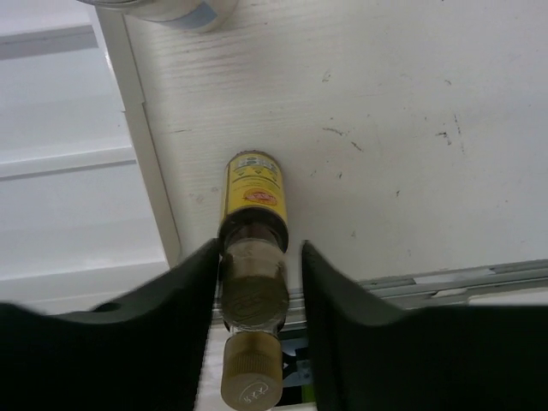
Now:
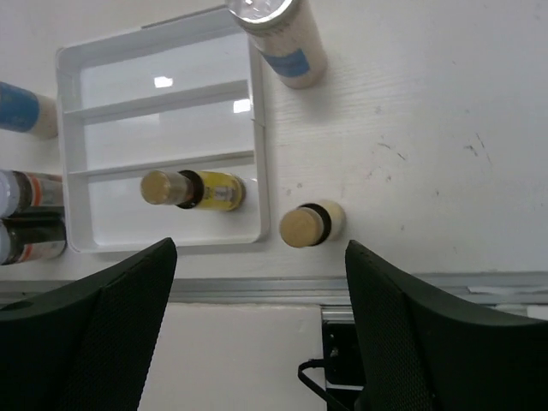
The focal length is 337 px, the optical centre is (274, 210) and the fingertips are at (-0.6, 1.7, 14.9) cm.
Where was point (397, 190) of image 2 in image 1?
[351, 193]
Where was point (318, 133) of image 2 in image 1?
[235, 111]
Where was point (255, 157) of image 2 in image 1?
[135, 155]
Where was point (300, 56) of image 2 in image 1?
[205, 8]
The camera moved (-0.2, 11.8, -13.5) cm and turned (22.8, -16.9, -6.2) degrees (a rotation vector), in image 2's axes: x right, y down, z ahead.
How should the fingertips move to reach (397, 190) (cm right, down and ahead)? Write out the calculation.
In image 1: (351, 193)
Lens distortion: small
Corrected for the turn = (351, 193) rotated by (-22.8, 16.9, 6.2) degrees = (472, 357)
Disparity in y = 357 - 190 = 167 px
Pixels from centre = 357 - 210 = 147 px
Depth = (focal length · move down - pixels from centre · move ahead) / disparity = (337 · 11.8 - 147 · (-13.5)) / 167 = (3976.6 - (-1984.5)) / 167 = 5961.1 / 167 = 35.7 cm
Right of the camera ≈ 13.2 cm
Down from the camera ≈ -2.2 cm
Offset = (right, down, depth) - fingertips = (13.2, -2.2, 35.7) - (-0.6, 1.7, 14.9) = (13.8, -3.9, 20.8) cm
Would the fingertips close on that exact spot? no
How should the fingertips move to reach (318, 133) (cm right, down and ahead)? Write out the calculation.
In image 1: (235, 111)
Lens distortion: small
Corrected for the turn = (235, 111) rotated by (-22.8, 16.9, 6.2) degrees = (339, 250)
Disparity in y = 250 - 133 = 117 px
Pixels from centre = 250 - 210 = 40 px
Depth = (focal length · move down - pixels from centre · move ahead) / disparity = (337 · 11.8 - 40 · (-13.5)) / 117 = (3976.6 - (-540)) / 117 = 4516.6 / 117 = 38.6 cm
Right of the camera = (x - centre x) · depth / focal length = (318 - 274) · 38.6 / 337 = 5.0 cm
Down from the camera = (y - centre y) · depth / focal length = (133 - 210) · 38.6 / 337 = -8.8 cm
Offset = (right, down, depth) - fingertips = (5.0, -8.8, 38.6) - (-0.6, 1.7, 14.9) = (5.6, -10.5, 23.7) cm
Would the fingertips close on that exact spot? no
